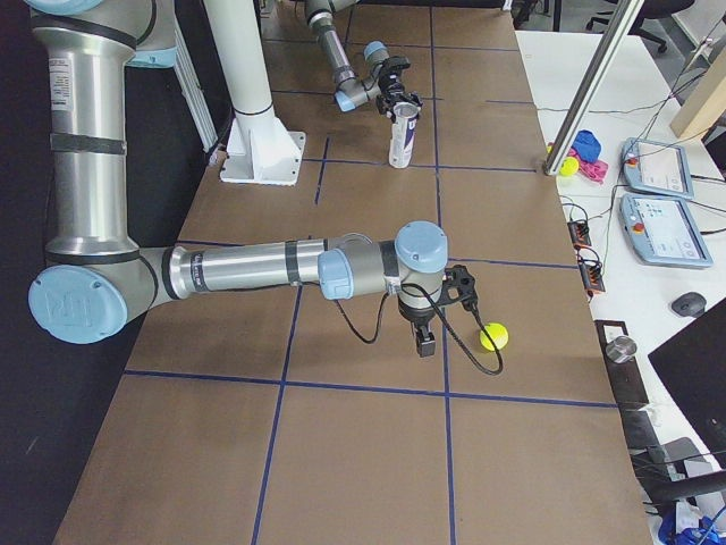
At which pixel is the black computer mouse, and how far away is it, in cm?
(690, 303), 124.4 cm
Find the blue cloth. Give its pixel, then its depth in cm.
(588, 147), 164.8 cm
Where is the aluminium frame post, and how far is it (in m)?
(624, 19), 1.019 m
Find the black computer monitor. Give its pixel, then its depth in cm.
(692, 365), 88.2 cm
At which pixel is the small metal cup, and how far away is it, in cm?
(623, 349), 108.4 cm
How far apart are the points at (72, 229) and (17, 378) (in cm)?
45.5
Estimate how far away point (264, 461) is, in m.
0.92
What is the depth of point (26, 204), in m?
0.79
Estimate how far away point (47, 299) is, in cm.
55.9
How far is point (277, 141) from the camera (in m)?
1.39
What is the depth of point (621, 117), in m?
1.79
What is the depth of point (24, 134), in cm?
75.9
